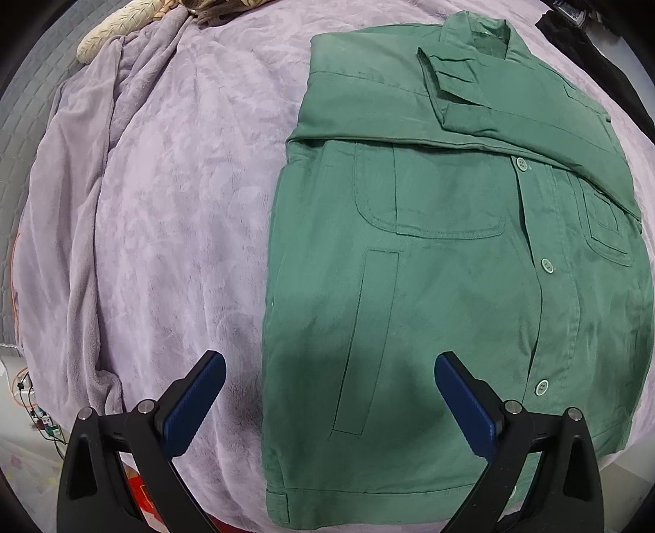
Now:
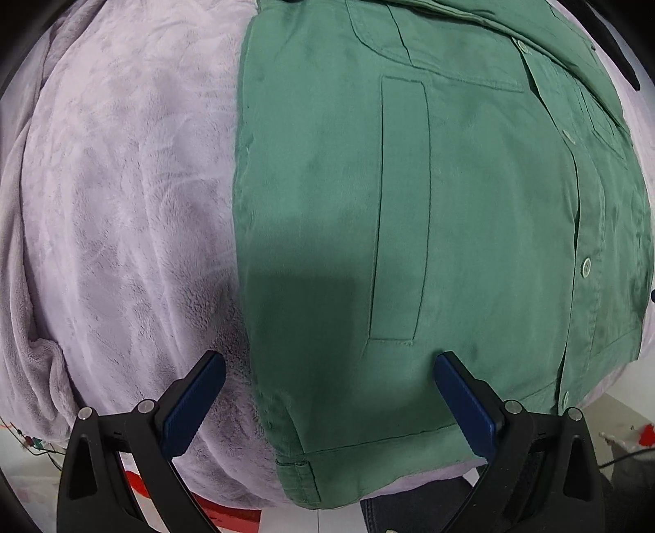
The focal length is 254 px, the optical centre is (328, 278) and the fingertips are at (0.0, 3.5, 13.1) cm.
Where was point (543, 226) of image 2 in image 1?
[491, 360]
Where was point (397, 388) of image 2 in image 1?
[353, 463]
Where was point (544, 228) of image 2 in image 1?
[491, 362]
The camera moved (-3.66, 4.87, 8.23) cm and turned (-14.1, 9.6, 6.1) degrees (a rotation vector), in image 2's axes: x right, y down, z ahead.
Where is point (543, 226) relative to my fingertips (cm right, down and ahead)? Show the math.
Match in image 1: (491, 360)
Lens distortion: too large to triangulate
Depth: about 13.7 cm
Right of the camera: about 16.2 cm
Down from the camera: about -4.0 cm
Offset = (right, down, depth) - fingertips = (16.2, -4.0, 13.7) - (0.0, 3.5, 13.1) = (16.2, -7.5, 0.6) cm
Would closing now pinch that exact spot? no
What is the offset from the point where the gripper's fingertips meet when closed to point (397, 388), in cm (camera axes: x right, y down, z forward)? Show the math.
Match in image 1: (353, 463)
Lens distortion: too large to triangulate
Depth: about 13.4 cm
Right of the camera: about 4.0 cm
Down from the camera: about 6.4 cm
Offset = (right, down, depth) - fingertips = (4.0, 6.4, 13.4) - (0.0, 3.5, 13.1) = (4.0, 2.9, 0.3) cm
Would closing now pinch that exact spot? no
